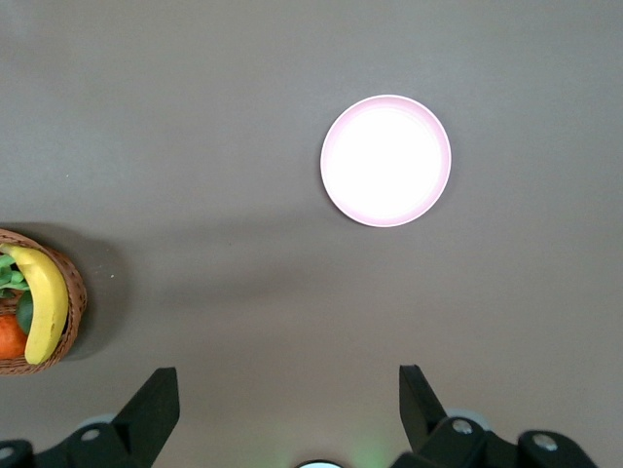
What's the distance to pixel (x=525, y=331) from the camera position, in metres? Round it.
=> Looks like 0.65 metres.
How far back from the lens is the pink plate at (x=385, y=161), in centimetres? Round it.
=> Somewhere near 59 centimetres.
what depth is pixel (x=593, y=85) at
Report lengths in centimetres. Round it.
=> The depth is 56 centimetres.
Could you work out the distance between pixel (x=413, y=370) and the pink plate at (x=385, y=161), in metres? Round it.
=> Best guess: 0.48 metres.
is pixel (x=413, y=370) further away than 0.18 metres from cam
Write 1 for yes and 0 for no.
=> 0
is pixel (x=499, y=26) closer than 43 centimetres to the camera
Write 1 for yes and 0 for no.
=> 0
